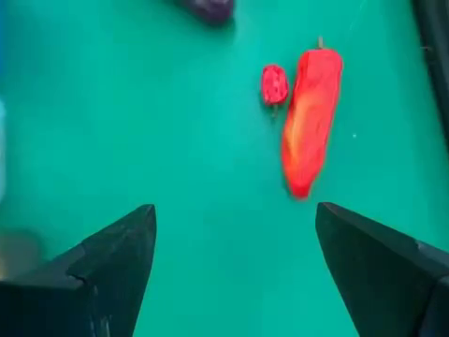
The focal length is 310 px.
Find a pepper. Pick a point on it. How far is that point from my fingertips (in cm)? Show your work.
Where the fingertips would meet: at (232, 221), depth ≈ 10.9 cm
Pepper: at (311, 122), depth ≈ 26.2 cm
Ahead = object depth - fingertip depth = 26.2 - 10.9 = 15.3 cm
Right of the fingertips ≈ 8.3 cm
Down from the fingertips ≈ -5.9 cm
Distance = sqrt(ahead^2 + right^2 + down^2) = sqrt(15.3^2 + 8.3^2 + (-5.9)^2) = 18.4 cm
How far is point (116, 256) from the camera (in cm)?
7.1
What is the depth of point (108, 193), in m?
0.30
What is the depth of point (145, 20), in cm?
33.2
